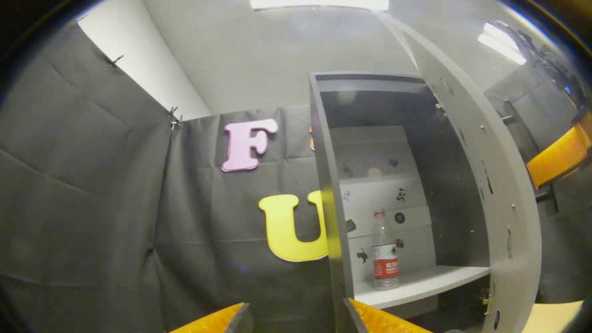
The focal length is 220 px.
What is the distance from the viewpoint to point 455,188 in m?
0.503

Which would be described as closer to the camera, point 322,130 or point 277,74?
point 322,130

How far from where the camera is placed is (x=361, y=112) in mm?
727

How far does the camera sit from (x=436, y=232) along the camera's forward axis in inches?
23.38

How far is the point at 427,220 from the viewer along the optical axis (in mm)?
640

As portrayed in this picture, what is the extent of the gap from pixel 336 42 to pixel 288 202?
1.948 m

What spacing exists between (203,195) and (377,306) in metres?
0.861

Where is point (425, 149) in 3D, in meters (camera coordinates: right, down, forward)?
(0.466, -0.088, 0.676)

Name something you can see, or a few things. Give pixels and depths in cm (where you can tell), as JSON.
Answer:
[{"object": "white shelf", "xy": [425, 283], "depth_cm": 39.4}, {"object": "cabinet door", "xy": [495, 221]}, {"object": "clear plastic bottle", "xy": [385, 251]}, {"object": "grey cabinet", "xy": [332, 174], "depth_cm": 41.4}]

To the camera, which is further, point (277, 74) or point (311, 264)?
point (277, 74)

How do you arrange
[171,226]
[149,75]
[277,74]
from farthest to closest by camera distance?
[277,74] → [149,75] → [171,226]

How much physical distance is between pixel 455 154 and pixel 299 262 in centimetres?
70.1

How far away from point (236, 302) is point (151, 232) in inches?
20.62

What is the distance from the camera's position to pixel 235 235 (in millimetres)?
817

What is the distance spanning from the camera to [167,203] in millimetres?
871

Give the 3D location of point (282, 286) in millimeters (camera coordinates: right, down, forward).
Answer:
(-55, 524, 700)

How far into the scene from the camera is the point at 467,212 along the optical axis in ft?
1.445

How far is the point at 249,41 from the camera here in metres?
1.765
